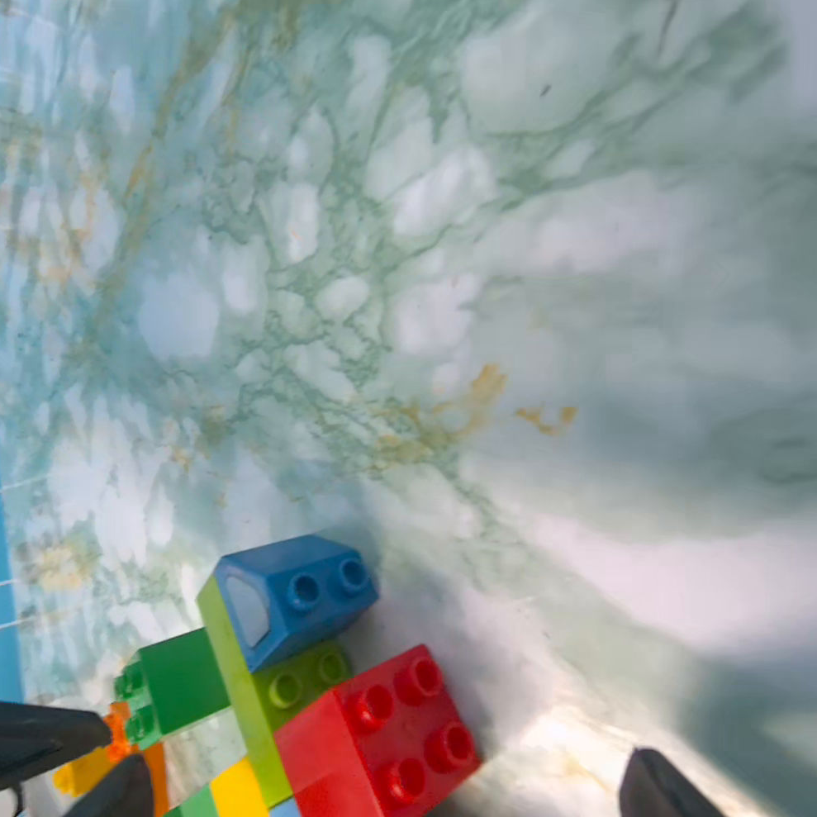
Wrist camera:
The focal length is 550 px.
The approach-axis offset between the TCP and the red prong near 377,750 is 19 mm.
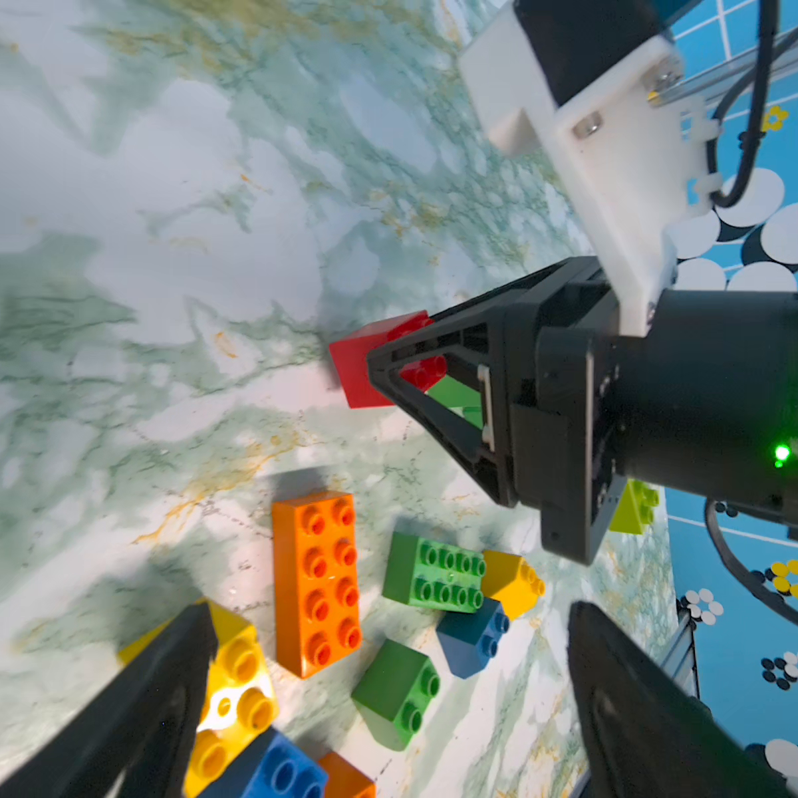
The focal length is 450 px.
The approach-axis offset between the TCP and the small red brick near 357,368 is 126 mm.
